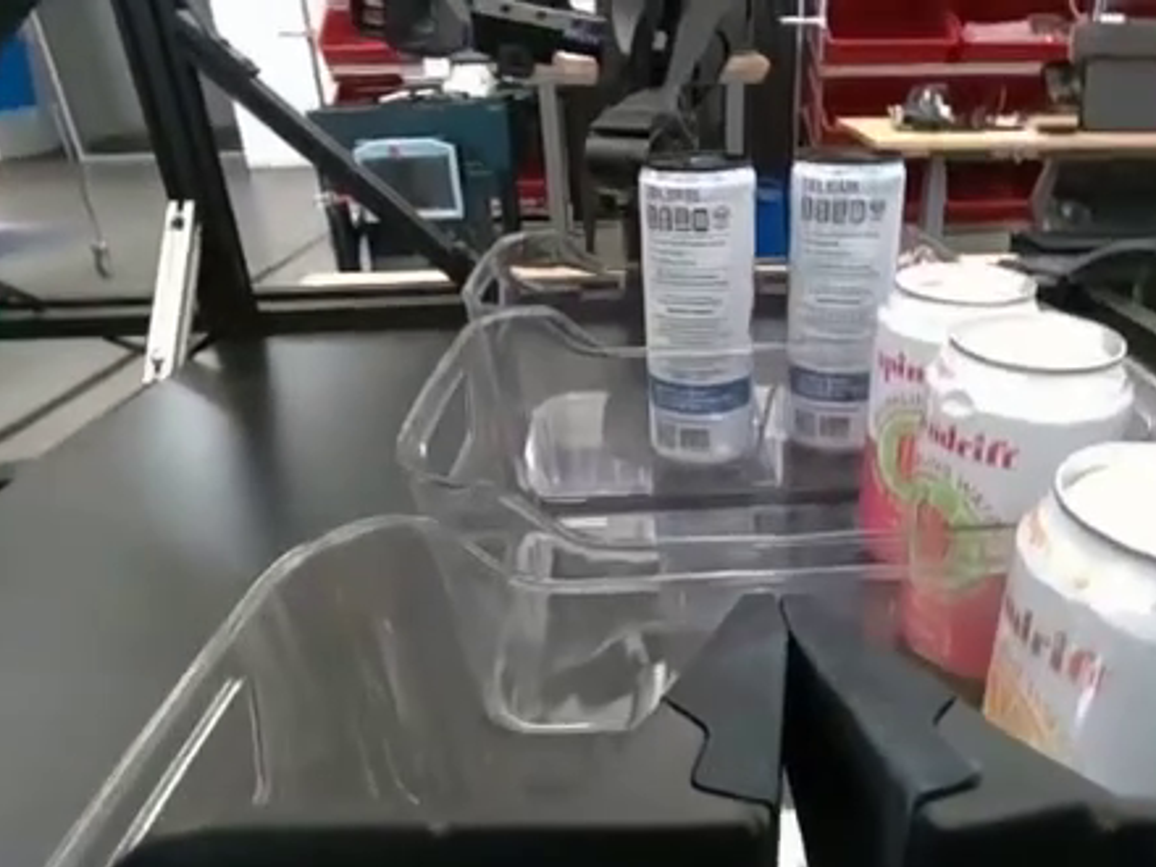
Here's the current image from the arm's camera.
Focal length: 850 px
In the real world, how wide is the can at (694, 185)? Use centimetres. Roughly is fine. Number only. 5
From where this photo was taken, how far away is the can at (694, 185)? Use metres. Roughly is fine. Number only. 0.40
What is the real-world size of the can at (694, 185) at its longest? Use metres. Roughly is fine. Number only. 0.16
